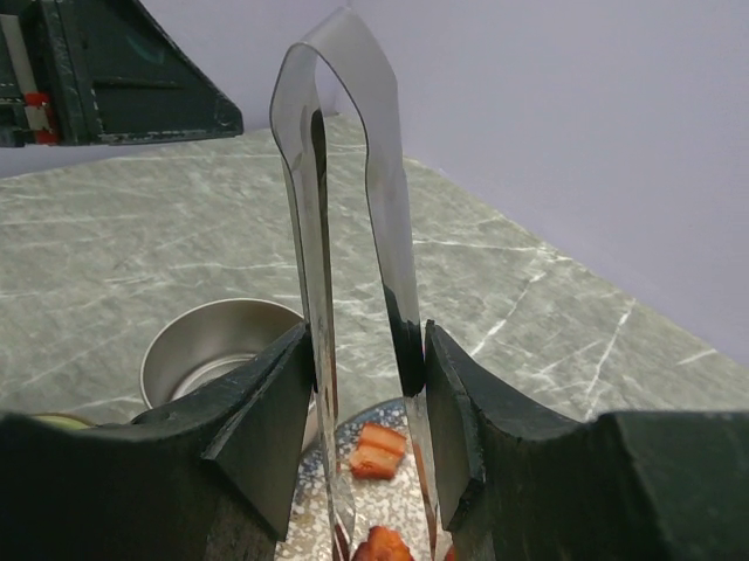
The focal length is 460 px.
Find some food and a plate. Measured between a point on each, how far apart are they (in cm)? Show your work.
Food: at (378, 455), depth ≈ 30.6 cm
Plate: at (391, 503), depth ≈ 29.6 cm
Difference in the image plane ≈ 2.9 cm
Depth difference = 30.6 − 29.6 = 1.0 cm
Total distance = √(difference in the image plane² + depth difference²) = √(2.9² + 1.0²) = 3.1 cm
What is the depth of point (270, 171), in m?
0.600
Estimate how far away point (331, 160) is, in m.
0.647
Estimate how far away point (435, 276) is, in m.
0.494
